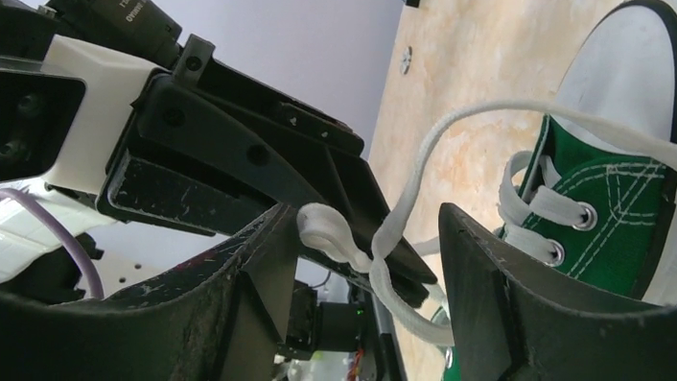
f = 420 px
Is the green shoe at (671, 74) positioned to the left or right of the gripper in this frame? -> Right.
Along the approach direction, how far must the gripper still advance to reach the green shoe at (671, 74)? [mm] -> About 17mm.
